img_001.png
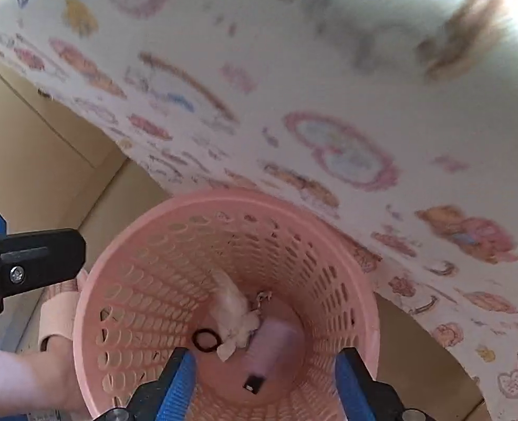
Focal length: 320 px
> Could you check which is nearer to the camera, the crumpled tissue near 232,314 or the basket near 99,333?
The basket.
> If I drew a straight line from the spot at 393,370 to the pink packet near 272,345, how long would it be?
17.1cm.
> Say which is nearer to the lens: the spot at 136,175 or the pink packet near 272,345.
The pink packet near 272,345.
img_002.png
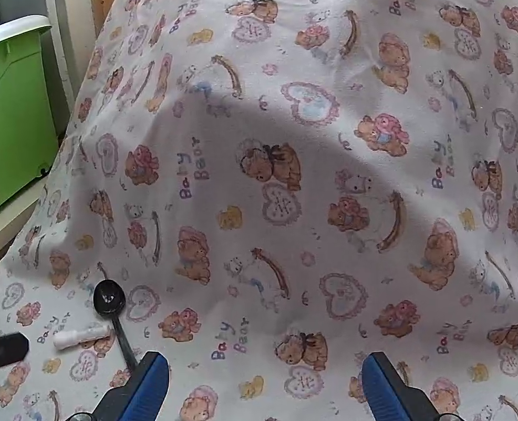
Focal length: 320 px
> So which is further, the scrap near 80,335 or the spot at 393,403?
The scrap near 80,335.
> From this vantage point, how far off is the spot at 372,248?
18.3cm.
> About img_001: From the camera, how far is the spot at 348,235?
21.8cm.
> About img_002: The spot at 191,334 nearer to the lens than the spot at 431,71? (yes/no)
No.
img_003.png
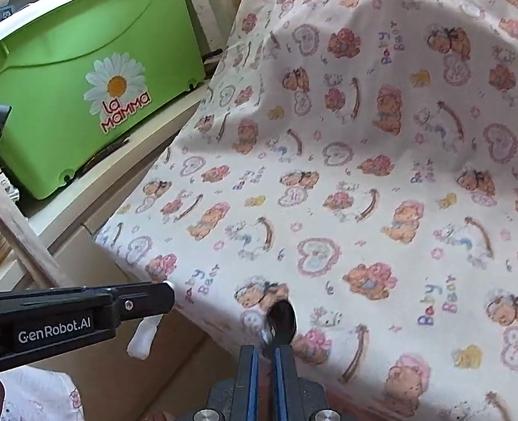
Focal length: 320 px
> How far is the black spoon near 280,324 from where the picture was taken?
18.2cm.
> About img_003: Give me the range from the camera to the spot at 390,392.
13.9cm.
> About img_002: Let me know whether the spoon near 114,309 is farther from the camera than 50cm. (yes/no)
No.
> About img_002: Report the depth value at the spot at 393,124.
17.4cm.
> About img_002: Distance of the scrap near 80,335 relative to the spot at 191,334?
9.4cm.
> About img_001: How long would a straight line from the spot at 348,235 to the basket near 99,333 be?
22.4cm.
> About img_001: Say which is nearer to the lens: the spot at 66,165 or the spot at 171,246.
The spot at 171,246.
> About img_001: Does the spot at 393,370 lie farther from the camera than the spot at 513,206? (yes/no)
Yes.
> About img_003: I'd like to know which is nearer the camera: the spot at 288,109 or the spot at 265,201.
The spot at 265,201.
